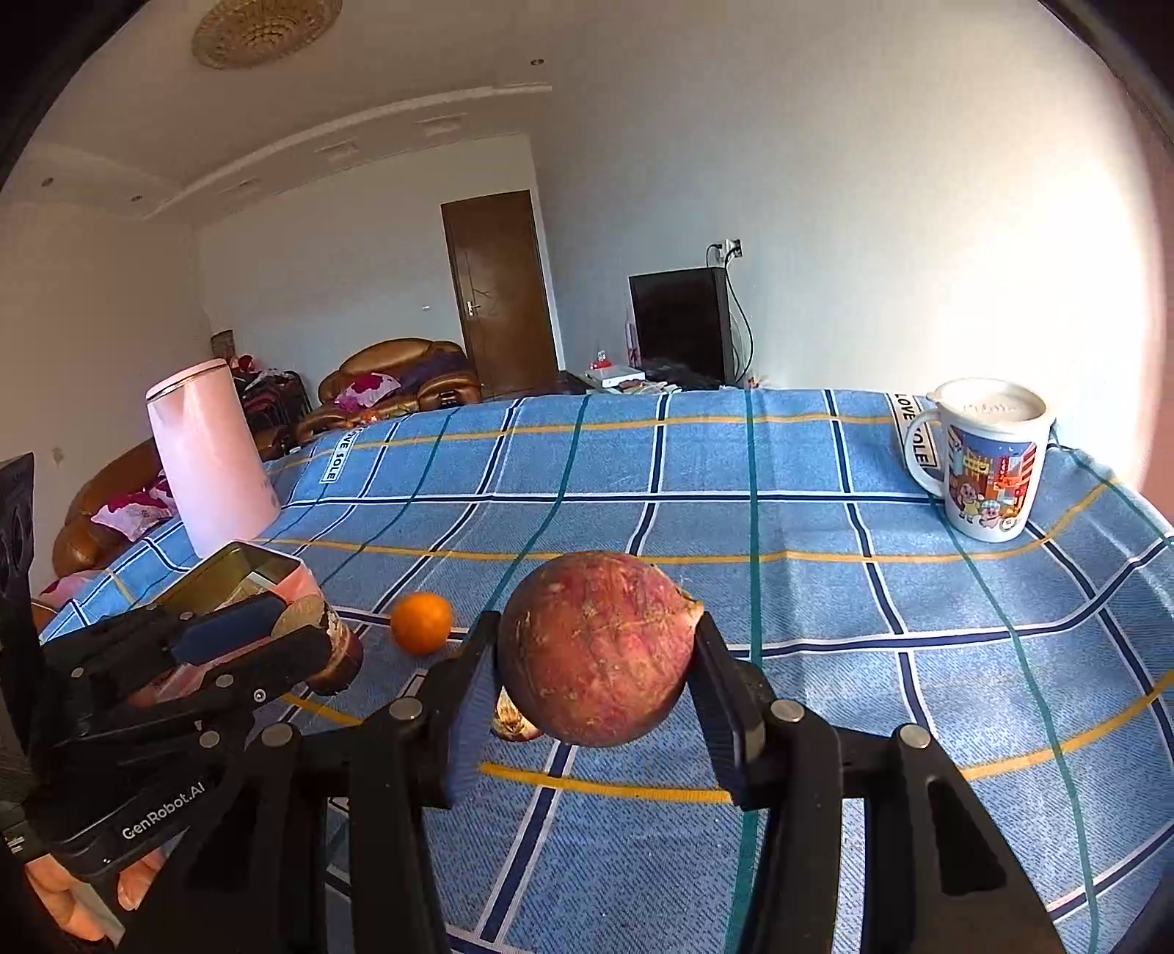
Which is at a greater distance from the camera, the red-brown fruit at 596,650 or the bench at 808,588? Probably the bench.
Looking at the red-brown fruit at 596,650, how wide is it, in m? 0.044 m, roughly.
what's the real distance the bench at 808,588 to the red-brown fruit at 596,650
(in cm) Looks like 18.5 cm.
